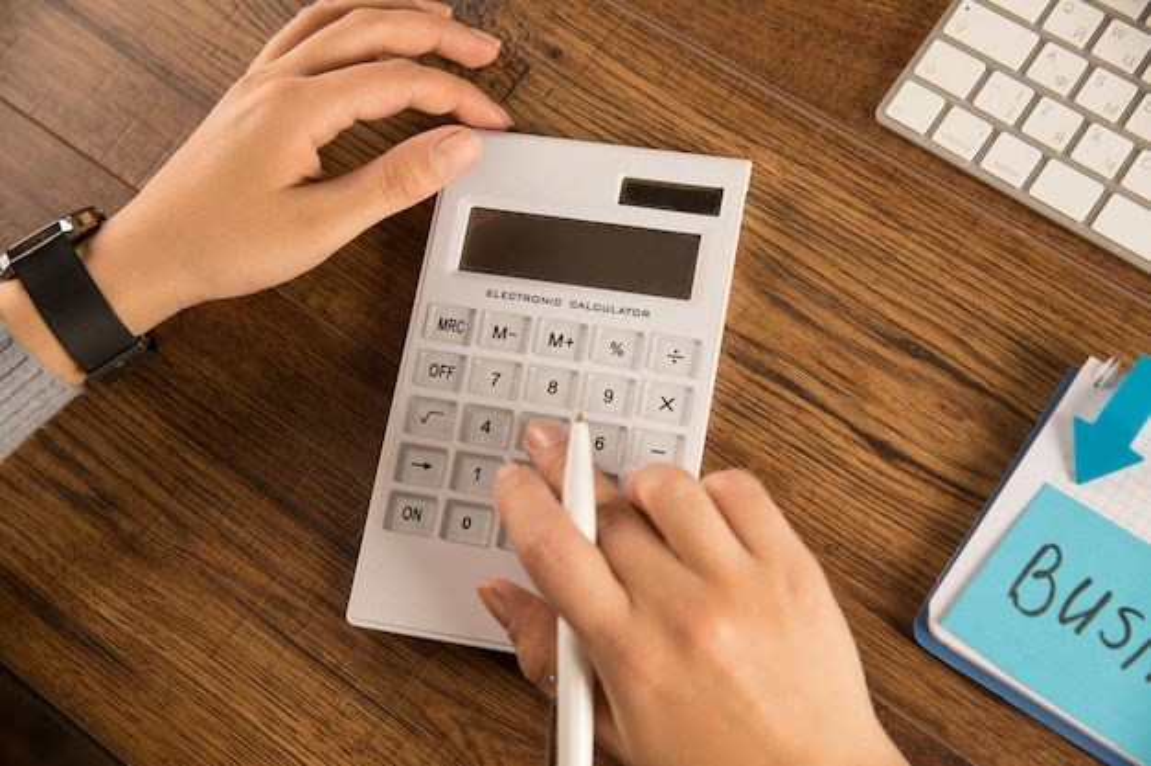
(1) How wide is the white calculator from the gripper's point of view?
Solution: Something like 11 centimeters.
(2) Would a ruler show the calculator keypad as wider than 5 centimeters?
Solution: yes
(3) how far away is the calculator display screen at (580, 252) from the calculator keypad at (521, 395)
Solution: The distance is about 5 centimeters.
